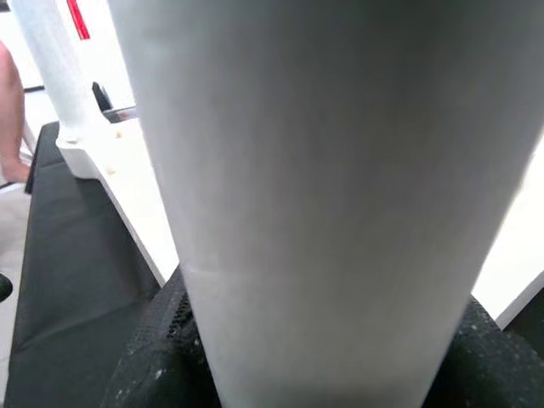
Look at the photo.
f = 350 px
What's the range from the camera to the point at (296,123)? About 40 millimeters from the camera.
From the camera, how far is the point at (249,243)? Somewhere near 49 millimeters.
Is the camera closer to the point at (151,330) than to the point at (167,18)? no
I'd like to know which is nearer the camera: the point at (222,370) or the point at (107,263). That's the point at (222,370).
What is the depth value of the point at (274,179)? About 43 millimeters from the camera.
